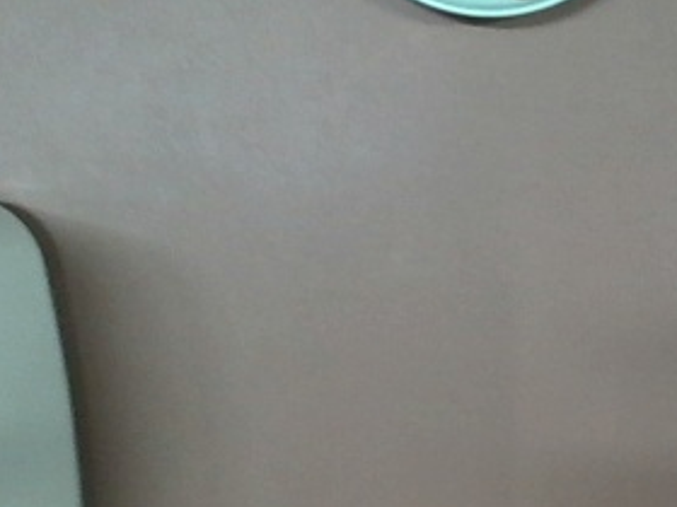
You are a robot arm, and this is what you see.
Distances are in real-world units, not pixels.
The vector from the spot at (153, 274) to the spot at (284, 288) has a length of 3.2in.
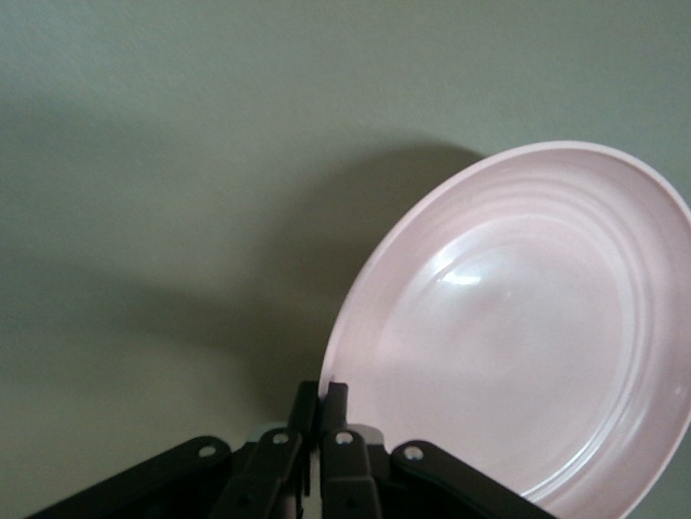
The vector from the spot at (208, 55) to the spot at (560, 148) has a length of 6.3in.
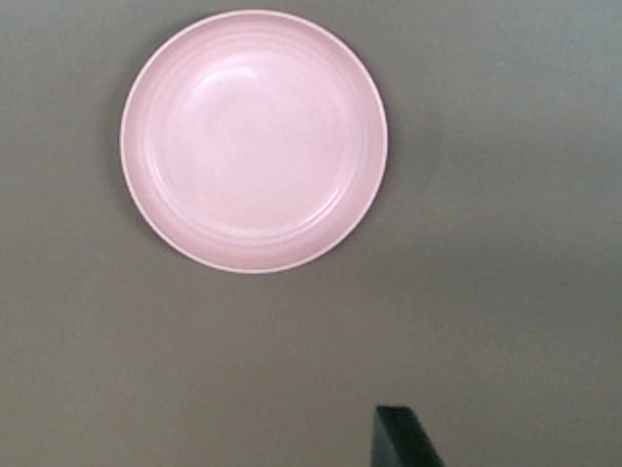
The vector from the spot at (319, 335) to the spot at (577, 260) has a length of 8.3in.
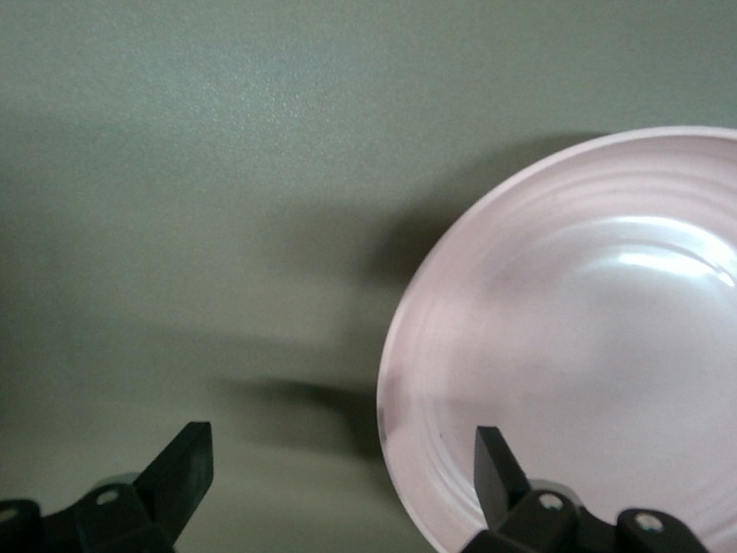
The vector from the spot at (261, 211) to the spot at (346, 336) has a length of 2.4in.
